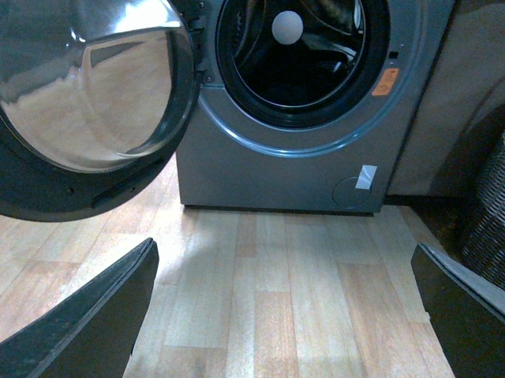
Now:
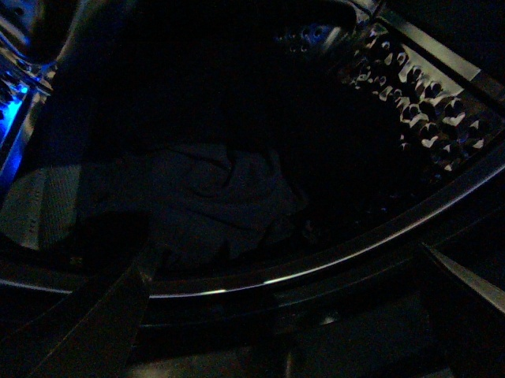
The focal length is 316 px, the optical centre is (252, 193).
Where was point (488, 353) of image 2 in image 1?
on the gripper
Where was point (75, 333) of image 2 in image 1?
on the gripper
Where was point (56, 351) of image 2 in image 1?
on the gripper
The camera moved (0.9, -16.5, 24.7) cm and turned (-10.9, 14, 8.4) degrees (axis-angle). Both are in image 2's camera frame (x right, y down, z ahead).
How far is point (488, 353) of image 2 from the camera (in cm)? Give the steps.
Same point in image 1: it moves with the camera, so can't triangulate
Estimated depth ≈ 7.2 cm
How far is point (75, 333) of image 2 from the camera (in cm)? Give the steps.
Same point in image 1: it moves with the camera, so can't triangulate
Estimated depth ≈ 6.4 cm
